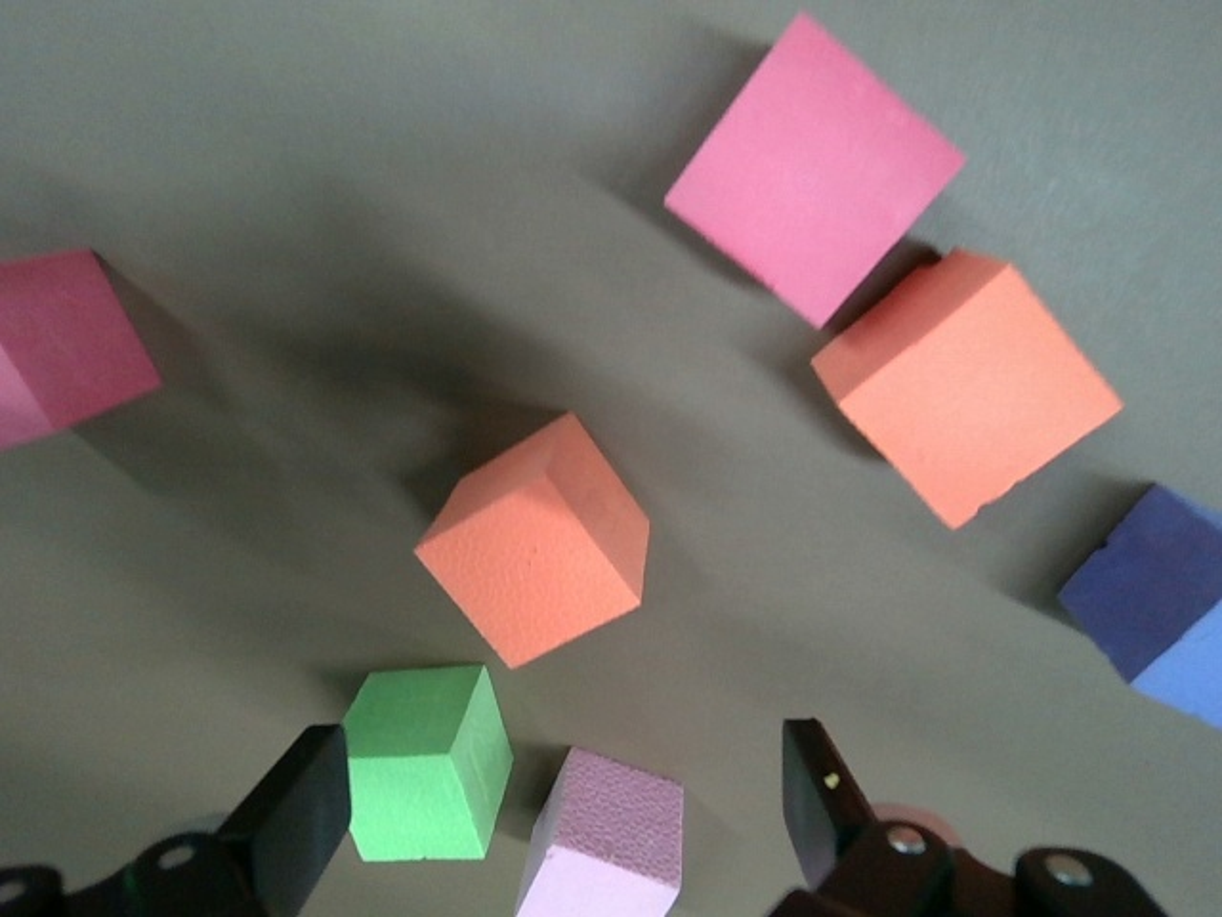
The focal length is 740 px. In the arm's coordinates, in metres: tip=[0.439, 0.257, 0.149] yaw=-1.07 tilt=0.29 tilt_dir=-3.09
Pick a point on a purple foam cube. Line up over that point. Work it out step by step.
Purple foam cube: pixel (1142, 597)
Where the gripper would land: (632, 469)
Gap right in the picture ≈ 0.190 m
Gap up in the picture ≈ -0.031 m
Picture right, in the arm's axes = (cos(yaw), sin(yaw)) = (cos(-1.07), sin(-1.07)) = (0.480, -0.877)
Picture up, in the arm's axes = (-sin(yaw), cos(yaw)) = (0.877, 0.480)
Move = gap right × picture right + gap up × picture up = 0.190 × (0.480, -0.877) + (-0.031) × (0.877, 0.480) = (0.064, -0.182) m
Target = tip + move = (0.439, 0.257) + (0.064, -0.182) = (0.503, 0.075) m
Length of the move = √(0.064² + (-0.182)²) = 0.193 m
Lined up before the move (within 0.02 m)? 0.193 ≥ 0.02, so no
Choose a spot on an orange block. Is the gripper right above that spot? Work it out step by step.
Orange block: pixel (965, 383)
Where the gripper would land: (632, 469)
Gap right in the picture ≈ 0.105 m
Gap up in the picture ≈ 0.055 m
Picture right, in the arm's axes = (cos(yaw), sin(yaw)) = (cos(-1.07), sin(-1.07)) = (0.480, -0.877)
Picture up, in the arm's axes = (-sin(yaw), cos(yaw)) = (0.877, 0.480)
Move = gap right × picture right + gap up × picture up = 0.105 × (0.480, -0.877) + 0.055 × (0.877, 0.480) = (0.099, -0.066) m
Target = tip + move = (0.439, 0.257) + (0.099, -0.066) = (0.538, 0.191) m
Length of the move = √(0.099² + (-0.066)²) = 0.119 m
Lined up (within 0.02 m)? 0.119 ≥ 0.02, so no
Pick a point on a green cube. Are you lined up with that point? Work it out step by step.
Green cube: pixel (430, 759)
Where the gripper would land: (632, 469)
Gap right in the picture ≈ -0.078 m
Gap up in the picture ≈ -0.107 m
Picture right, in the arm's axes = (cos(yaw), sin(yaw)) = (cos(-1.07), sin(-1.07)) = (0.480, -0.877)
Picture up, in the arm's axes = (-sin(yaw), cos(yaw)) = (0.877, 0.480)
Move = gap right × picture right + gap up × picture up = -0.078 × (0.480, -0.877) + (-0.107) × (0.877, 0.480) = (-0.131, 0.017) m
Target = tip + move = (0.439, 0.257) + (-0.131, 0.017) = (0.308, 0.274) m
Length of the move = √((-0.131)² + 0.017²) = 0.132 m
Lined up (within 0.02 m)? 0.132 ≥ 0.02, so no
